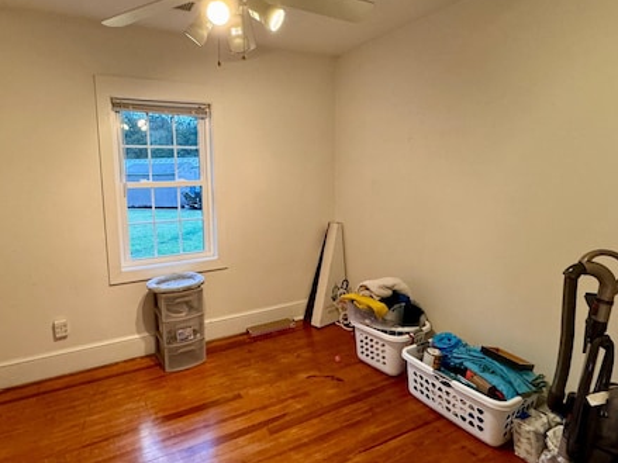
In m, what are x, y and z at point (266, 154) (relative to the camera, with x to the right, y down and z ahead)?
(-0.38, -0.66, 3.05)

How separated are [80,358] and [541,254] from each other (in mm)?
2962

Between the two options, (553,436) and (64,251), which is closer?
(553,436)

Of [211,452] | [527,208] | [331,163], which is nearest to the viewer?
[211,452]

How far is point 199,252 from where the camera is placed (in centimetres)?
293

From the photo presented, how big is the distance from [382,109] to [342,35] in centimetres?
64

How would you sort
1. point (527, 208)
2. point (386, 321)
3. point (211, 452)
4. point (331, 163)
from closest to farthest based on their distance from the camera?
point (211, 452), point (527, 208), point (386, 321), point (331, 163)

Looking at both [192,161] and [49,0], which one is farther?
[192,161]

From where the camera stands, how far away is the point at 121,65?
2.30 metres

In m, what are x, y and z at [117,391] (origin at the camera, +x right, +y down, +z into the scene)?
(-1.24, 1.03, 2.22)

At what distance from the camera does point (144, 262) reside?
265 cm

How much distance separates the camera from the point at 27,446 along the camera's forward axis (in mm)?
1736

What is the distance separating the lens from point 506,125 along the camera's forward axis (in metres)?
2.27

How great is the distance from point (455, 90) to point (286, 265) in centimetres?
188

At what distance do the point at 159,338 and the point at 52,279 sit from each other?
33.1 inches

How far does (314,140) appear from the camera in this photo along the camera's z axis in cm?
331

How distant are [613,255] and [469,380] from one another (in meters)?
0.91

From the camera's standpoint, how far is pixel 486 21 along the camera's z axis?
2.27 meters

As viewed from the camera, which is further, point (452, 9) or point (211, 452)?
point (452, 9)

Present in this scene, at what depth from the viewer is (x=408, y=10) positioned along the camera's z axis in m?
2.47

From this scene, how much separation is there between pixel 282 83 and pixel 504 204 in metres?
1.88

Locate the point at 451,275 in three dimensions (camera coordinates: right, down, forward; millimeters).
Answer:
(934, 290, 2661)

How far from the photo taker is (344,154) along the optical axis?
337cm
